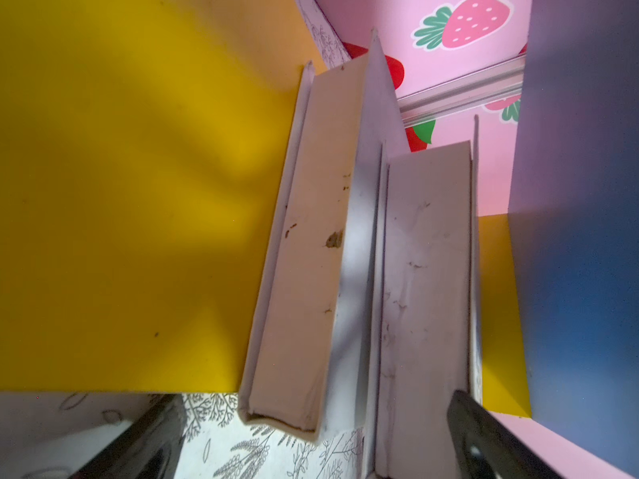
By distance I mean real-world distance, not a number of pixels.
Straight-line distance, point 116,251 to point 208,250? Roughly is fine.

3 cm.

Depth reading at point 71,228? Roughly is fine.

7 cm.

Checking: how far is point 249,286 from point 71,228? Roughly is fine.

6 cm.

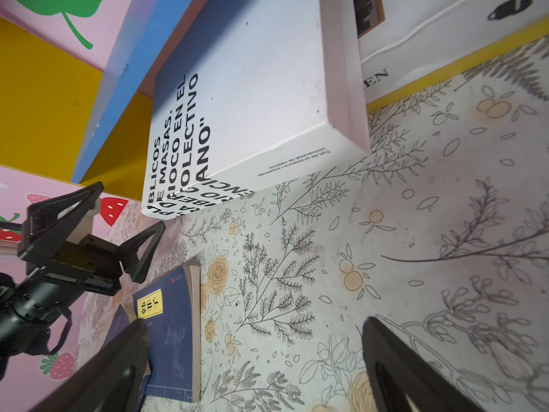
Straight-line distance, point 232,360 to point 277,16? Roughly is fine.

26 cm.

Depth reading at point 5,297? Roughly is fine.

22 cm.

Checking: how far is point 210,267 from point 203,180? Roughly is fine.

15 cm.

